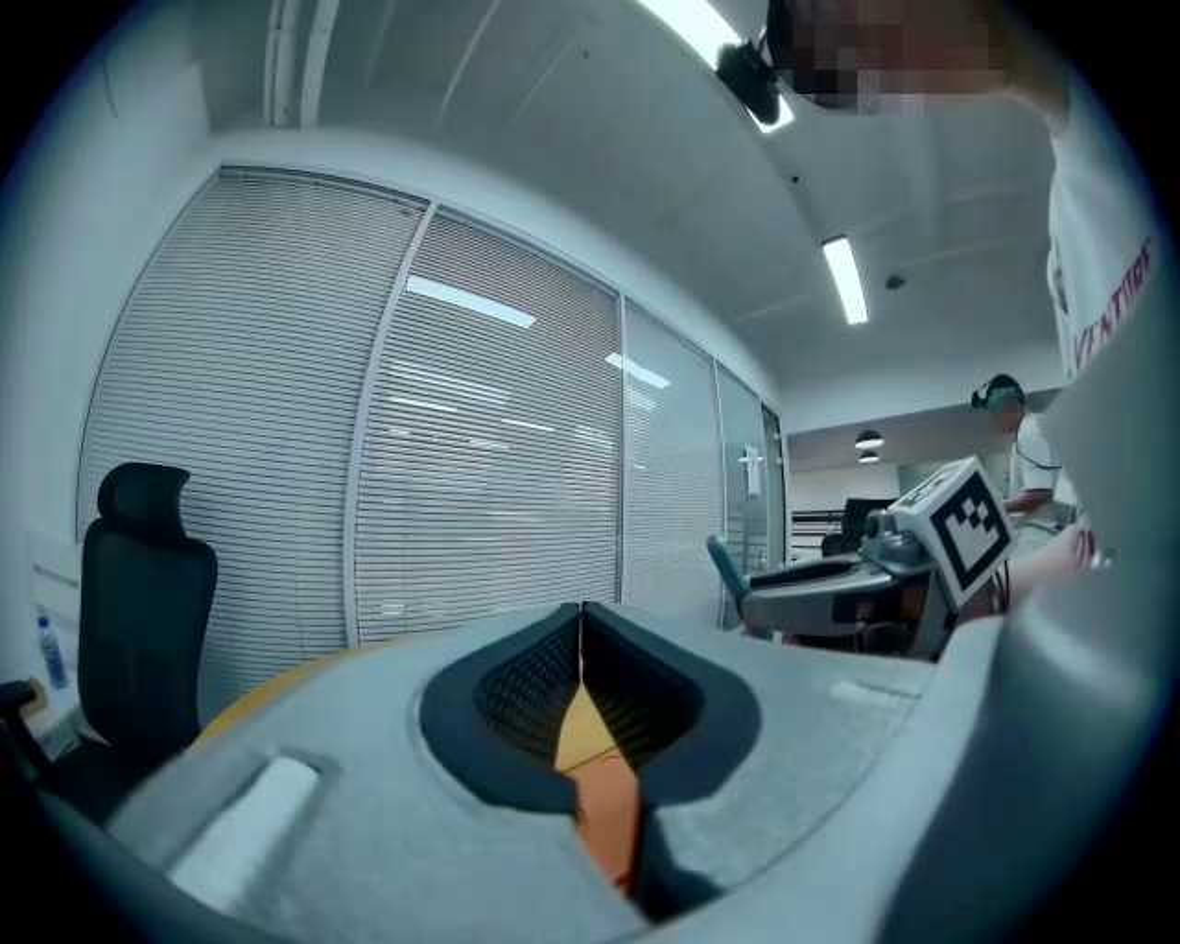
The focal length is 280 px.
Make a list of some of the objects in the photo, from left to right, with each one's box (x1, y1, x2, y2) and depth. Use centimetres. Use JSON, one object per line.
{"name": "white window blind", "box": [354, 216, 621, 643], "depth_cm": 98.3}
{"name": "ceiling light", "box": [406, 277, 535, 328], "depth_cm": 85.7}
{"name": "white window blind", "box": [621, 301, 723, 627], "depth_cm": 164.3}
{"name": "white window blind", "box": [717, 369, 769, 629], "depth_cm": 244.0}

